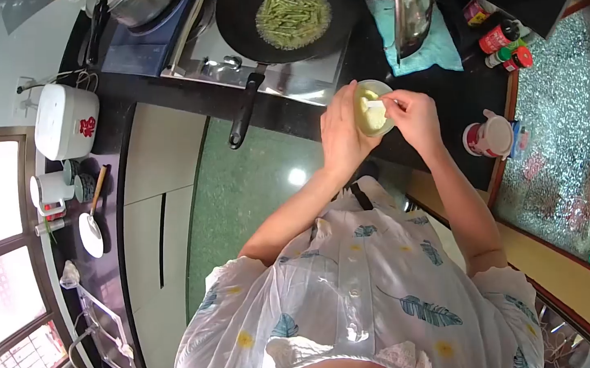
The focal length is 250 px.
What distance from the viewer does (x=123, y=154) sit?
2.701 feet

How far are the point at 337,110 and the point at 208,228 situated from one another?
149.9 cm

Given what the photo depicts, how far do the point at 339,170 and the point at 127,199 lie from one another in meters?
0.974

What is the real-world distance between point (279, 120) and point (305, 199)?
33.1 cm

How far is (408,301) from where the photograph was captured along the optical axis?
0.212m

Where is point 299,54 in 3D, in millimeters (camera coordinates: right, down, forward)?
(4, -347, 610)

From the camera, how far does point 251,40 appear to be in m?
0.532

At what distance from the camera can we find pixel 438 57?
1.863 ft

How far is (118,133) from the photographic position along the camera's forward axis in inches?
31.36

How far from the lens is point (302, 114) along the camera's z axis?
677 millimetres

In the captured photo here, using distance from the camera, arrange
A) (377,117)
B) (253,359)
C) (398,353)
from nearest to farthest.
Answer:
(398,353) → (253,359) → (377,117)

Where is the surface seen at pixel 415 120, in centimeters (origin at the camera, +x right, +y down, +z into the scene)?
(18.5, -9.8, 34.6)

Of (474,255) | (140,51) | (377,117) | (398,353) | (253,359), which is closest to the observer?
(398,353)

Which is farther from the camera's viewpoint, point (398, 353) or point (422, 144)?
point (422, 144)

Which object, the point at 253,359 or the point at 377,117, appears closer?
the point at 253,359

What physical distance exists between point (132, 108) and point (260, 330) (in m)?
0.946

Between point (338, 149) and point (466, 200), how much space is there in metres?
0.227

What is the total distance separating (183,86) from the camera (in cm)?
71.3

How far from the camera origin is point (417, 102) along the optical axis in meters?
0.340

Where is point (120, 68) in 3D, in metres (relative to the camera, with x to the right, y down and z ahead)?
(-0.566, -0.354, 0.588)

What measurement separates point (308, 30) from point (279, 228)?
50.0 centimetres

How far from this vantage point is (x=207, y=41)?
0.680 m

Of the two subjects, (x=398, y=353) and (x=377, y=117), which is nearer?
(x=398, y=353)
